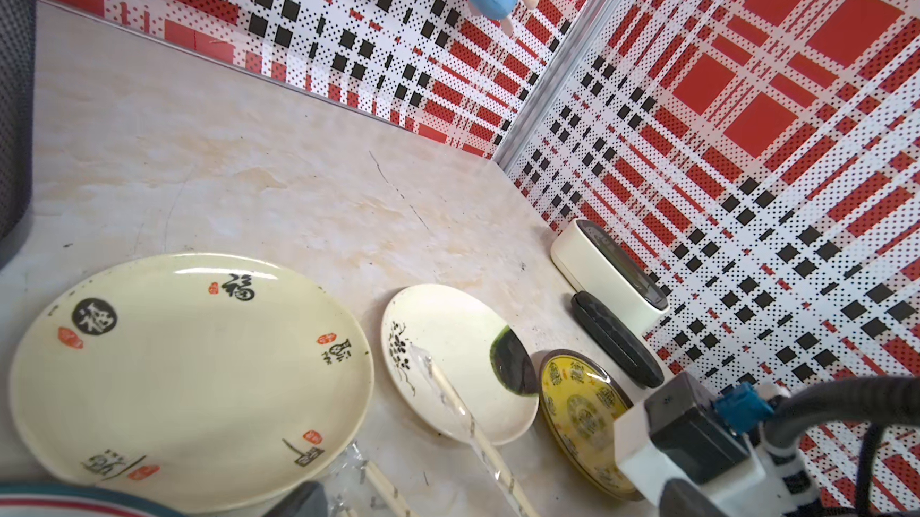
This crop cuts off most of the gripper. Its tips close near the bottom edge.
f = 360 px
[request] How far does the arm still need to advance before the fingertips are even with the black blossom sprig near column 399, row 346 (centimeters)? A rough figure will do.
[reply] 17
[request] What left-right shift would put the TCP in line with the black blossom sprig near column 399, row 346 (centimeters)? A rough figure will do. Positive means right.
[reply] -7
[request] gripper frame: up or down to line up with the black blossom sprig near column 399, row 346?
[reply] down
